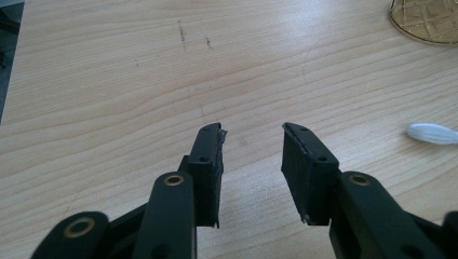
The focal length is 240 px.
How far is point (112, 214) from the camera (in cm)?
13.7
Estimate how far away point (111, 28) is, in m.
0.217
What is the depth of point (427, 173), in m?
0.140
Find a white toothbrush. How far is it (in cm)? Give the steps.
Pixel: (428, 132)
Edge pixels: (431, 141), (435, 124)
Apparent span = √((435 − 431)² + (141 − 124)²) = 17 px
True span ≈ 1.1 cm
Distance from the camera = focal length × true span / apparent span = 240 × 1.1 / 17 = 15.5 cm
